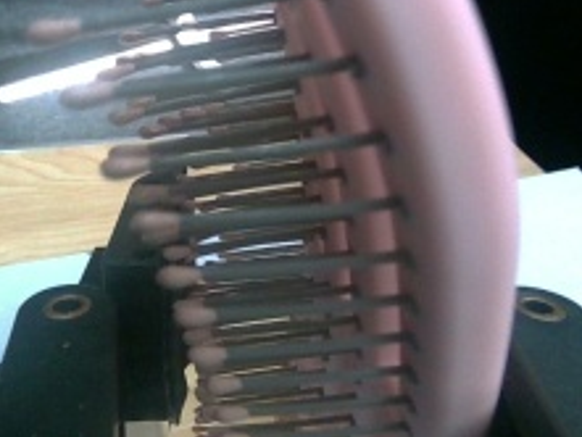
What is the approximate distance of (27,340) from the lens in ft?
0.216

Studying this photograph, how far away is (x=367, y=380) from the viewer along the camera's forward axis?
71mm

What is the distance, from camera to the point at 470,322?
6.4 cm

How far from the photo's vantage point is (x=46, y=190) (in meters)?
0.302

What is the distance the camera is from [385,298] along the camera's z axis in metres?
0.066

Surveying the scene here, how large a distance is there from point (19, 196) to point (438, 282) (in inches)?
11.13

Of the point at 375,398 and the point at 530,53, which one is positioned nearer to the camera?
the point at 375,398

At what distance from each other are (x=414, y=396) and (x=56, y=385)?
41 mm

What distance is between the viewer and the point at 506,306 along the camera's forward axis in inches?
2.51

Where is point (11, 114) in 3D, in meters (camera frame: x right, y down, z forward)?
(-0.627, -0.234, 1.209)

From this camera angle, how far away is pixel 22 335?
67 mm

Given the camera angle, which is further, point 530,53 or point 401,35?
point 530,53

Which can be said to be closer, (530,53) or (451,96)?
(451,96)

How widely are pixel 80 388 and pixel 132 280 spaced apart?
0.022 metres

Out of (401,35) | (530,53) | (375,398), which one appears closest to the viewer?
(401,35)

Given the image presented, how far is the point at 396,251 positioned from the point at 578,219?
0.420m

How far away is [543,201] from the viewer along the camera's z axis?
439 millimetres

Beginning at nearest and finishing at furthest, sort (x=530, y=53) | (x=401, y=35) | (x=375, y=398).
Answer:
(x=401, y=35) → (x=375, y=398) → (x=530, y=53)

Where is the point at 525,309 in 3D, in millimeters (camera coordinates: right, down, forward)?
(31, 12, 81)

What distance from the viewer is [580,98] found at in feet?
3.437

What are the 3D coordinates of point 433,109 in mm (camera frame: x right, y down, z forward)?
(13, -10, 54)

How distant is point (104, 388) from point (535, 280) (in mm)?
353
